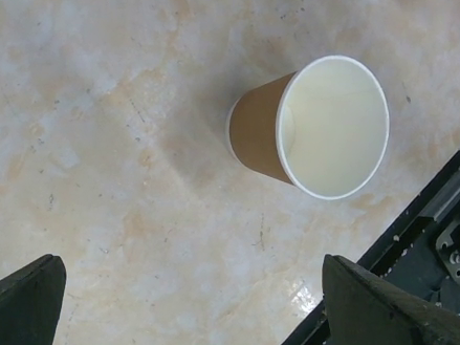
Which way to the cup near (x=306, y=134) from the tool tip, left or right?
Right.

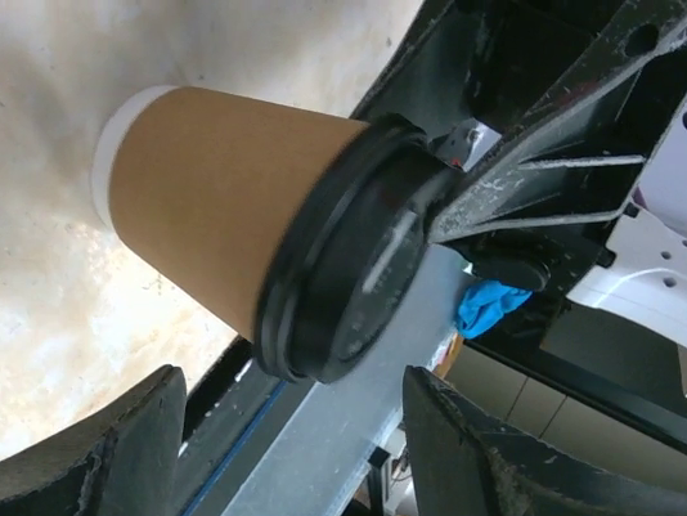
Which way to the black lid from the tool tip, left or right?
Right.

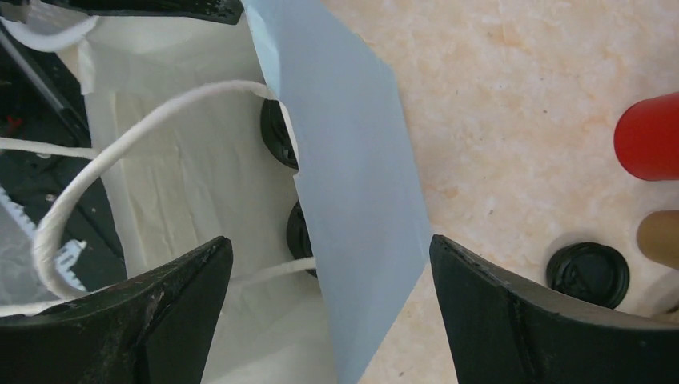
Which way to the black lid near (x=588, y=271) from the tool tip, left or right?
Right.

